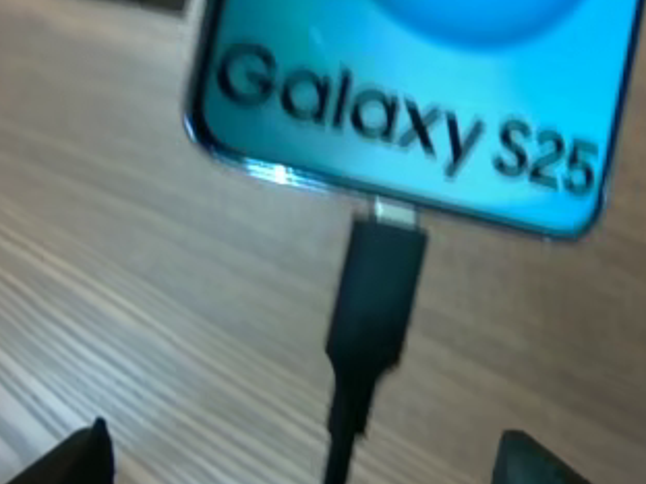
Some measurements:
Taking depth into account, the spot at pixel 79,365 and the spot at pixel 5,454 are 85 millimetres apart.
The real-world distance between the spot at pixel 195,435 and the spot at pixel 220,373 is approximately 38 millimetres.
Of the spot at pixel 282,170 and the spot at pixel 5,454, the one with the larger depth is the spot at pixel 5,454.
Measured from the camera, the spot at pixel 220,373 is 362 millimetres away.
Measured from the camera, the spot at pixel 131,480 is 383 millimetres away.
From where the picture was taken, the spot at pixel 79,365 is about 402 millimetres away.
